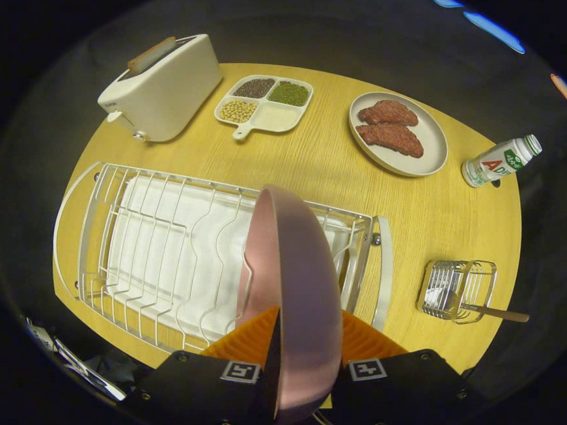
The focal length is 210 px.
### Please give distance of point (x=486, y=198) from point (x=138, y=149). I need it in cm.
Close to 74.1 centimeters.

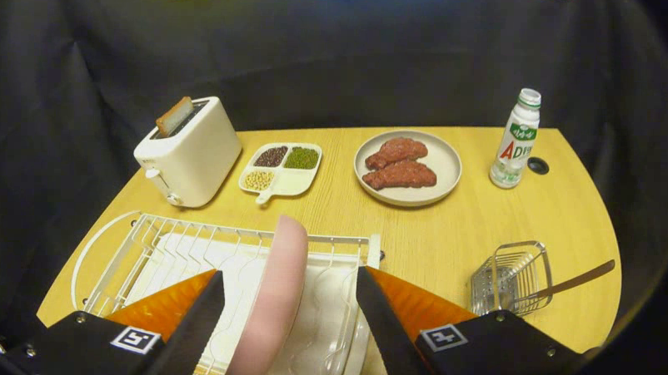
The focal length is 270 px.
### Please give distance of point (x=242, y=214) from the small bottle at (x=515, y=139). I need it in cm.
Close to 49.3 centimeters.

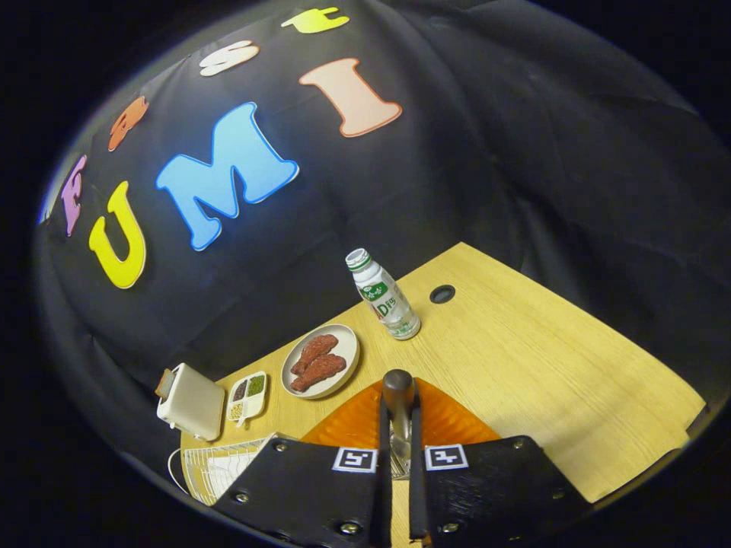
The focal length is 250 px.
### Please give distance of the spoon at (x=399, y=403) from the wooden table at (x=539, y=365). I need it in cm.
Close to 25.6 centimeters.

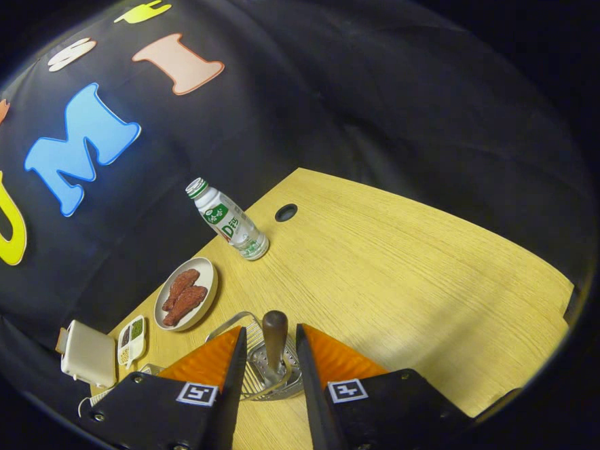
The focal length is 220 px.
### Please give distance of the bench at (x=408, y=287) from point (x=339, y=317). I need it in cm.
Close to 9.2 centimeters.

